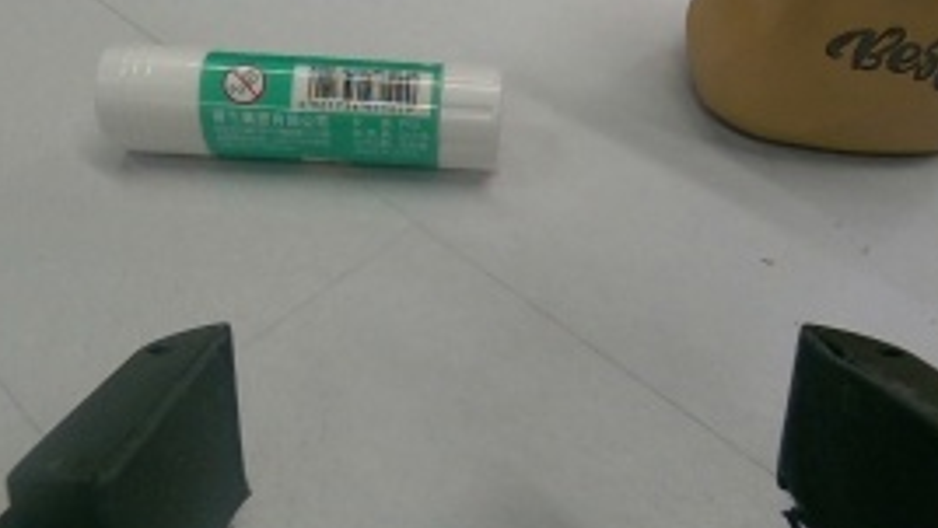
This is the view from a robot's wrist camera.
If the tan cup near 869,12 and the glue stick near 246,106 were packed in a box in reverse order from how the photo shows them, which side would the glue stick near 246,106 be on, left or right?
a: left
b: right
b
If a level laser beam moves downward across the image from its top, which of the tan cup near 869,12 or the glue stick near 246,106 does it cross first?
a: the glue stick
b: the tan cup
b
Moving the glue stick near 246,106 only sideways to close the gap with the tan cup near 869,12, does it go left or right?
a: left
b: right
b
